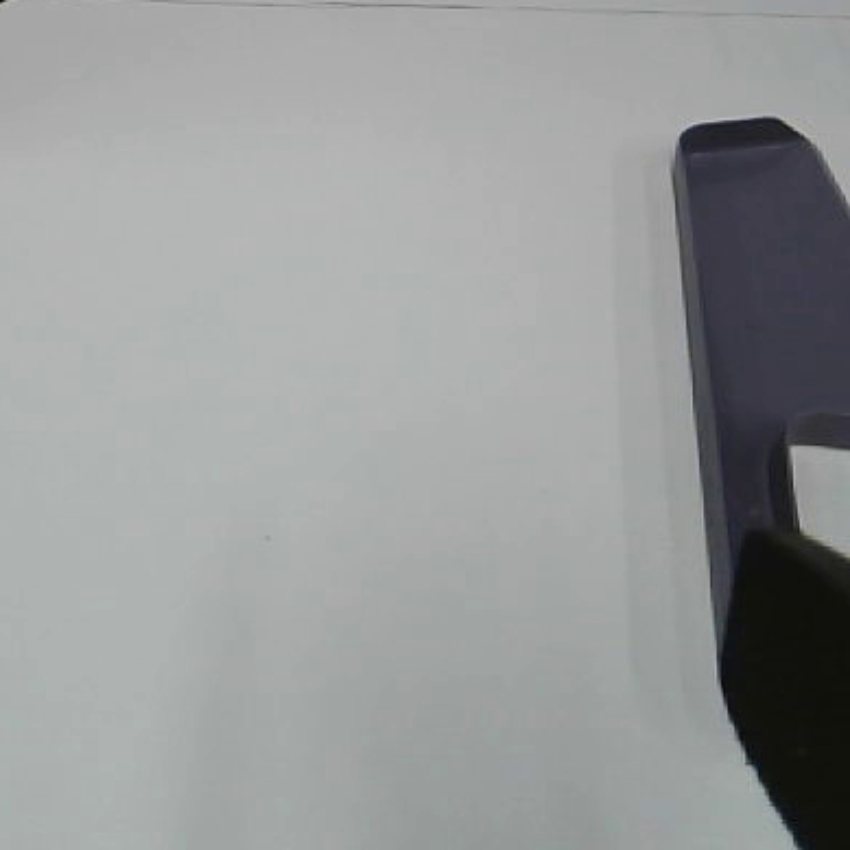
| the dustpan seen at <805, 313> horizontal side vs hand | Right |
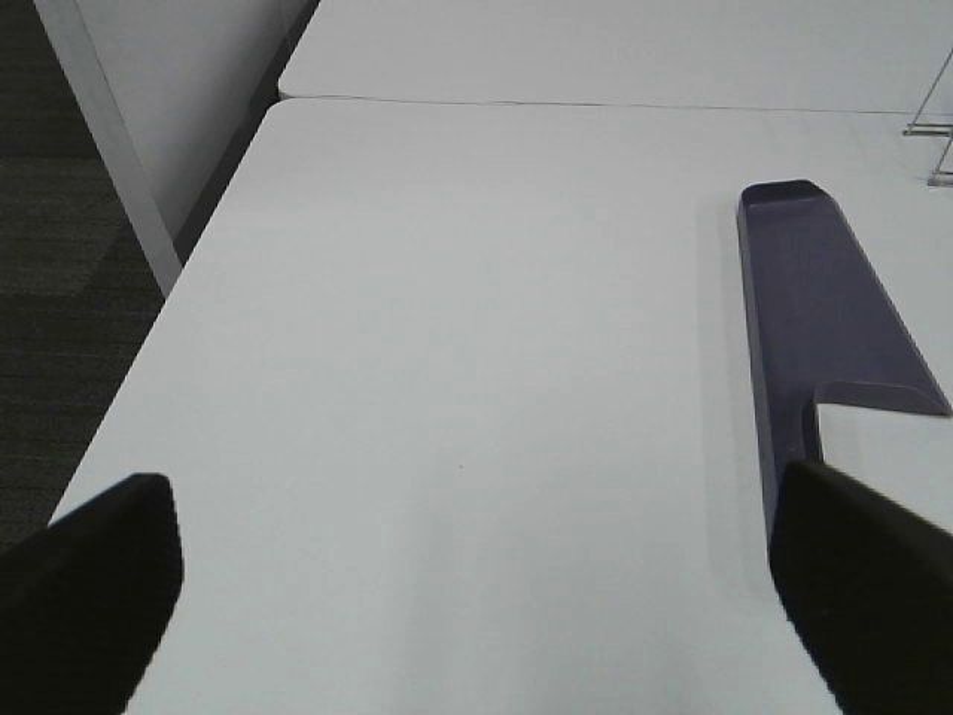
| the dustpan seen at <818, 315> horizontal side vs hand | Right |
